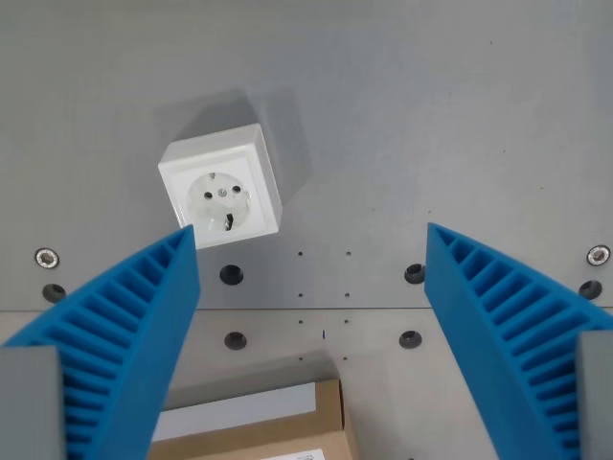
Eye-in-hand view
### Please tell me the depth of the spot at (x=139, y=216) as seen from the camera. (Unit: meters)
0.417 m

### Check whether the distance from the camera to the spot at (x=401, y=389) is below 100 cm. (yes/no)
yes

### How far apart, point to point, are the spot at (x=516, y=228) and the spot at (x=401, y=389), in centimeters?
16.6 cm

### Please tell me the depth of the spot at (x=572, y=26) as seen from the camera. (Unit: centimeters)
36.4 cm

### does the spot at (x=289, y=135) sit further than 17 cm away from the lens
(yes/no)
yes

